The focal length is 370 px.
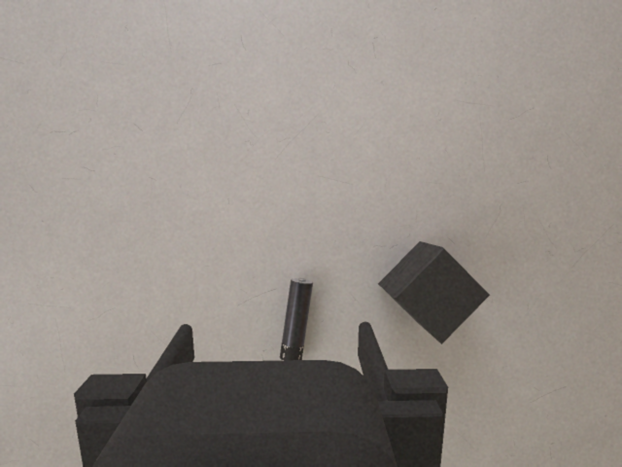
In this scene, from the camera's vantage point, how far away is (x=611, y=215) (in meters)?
0.250

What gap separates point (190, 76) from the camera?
22.8 cm

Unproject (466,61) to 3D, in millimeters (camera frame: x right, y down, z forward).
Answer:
(98, -108, 237)

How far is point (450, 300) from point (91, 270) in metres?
0.215

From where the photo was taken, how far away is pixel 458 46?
23.6 cm

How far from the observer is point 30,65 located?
0.222 m

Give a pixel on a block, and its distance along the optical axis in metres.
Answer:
(433, 290), 0.206 metres

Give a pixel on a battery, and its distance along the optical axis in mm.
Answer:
[295,319], 227 mm

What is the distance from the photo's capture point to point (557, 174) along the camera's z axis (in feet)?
0.806

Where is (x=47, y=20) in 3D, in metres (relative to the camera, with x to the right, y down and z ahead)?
(-0.155, -0.125, 0.221)

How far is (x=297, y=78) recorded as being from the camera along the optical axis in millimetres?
232

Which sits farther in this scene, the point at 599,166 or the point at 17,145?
the point at 599,166

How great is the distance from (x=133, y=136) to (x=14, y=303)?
0.414ft

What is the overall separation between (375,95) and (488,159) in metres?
0.084

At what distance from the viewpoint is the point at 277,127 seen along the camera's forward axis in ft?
0.764

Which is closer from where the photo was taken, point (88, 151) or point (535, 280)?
point (88, 151)

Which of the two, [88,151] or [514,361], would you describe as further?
[514,361]

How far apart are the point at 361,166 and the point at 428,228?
0.059m

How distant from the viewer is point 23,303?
0.758 ft
